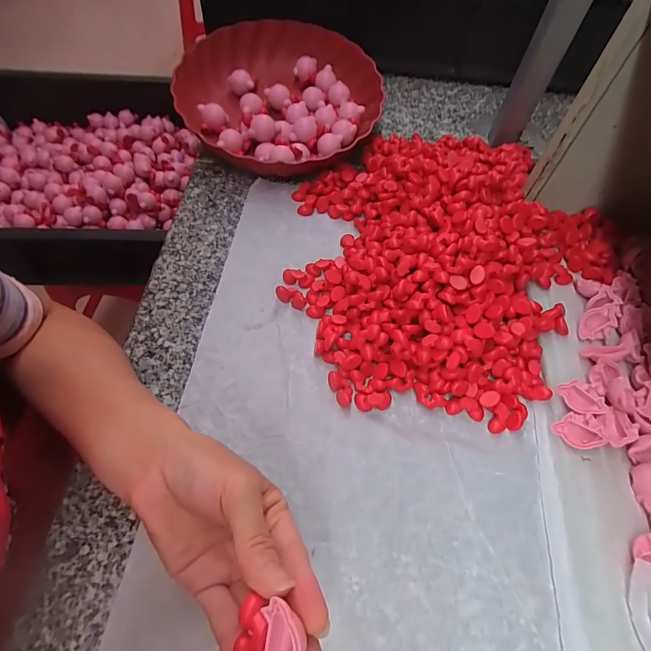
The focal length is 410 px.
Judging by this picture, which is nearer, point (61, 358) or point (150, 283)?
point (61, 358)

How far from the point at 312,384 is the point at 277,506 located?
5.05 inches

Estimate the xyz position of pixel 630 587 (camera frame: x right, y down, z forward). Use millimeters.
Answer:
(206, 176, 274)

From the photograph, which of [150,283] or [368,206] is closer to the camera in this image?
[150,283]

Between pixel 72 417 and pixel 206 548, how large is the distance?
13.1 centimetres

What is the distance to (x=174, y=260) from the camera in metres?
0.41

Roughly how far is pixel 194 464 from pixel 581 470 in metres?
0.30

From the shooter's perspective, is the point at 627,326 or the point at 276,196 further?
the point at 276,196

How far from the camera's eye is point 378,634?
0.890ft

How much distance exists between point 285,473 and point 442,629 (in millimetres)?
148

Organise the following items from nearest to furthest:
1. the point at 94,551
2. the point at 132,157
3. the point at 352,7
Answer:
the point at 94,551
the point at 352,7
the point at 132,157

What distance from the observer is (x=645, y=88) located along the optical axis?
33.7 centimetres

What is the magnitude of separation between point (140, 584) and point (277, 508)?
0.403ft

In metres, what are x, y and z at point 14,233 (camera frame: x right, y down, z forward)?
(-0.440, -0.130, 0.577)

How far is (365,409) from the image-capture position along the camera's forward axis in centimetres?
34.3

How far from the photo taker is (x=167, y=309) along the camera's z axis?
15.07 inches

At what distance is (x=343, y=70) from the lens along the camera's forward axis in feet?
1.74

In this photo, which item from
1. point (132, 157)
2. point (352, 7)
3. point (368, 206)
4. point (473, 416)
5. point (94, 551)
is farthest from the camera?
point (132, 157)

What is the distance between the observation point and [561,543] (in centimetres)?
30.5

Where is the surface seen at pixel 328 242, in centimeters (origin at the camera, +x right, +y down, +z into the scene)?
(0.4, -9.1, 44.5)

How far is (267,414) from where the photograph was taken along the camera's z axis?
13.02 inches

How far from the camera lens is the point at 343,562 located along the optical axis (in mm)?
290

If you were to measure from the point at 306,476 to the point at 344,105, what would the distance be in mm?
445
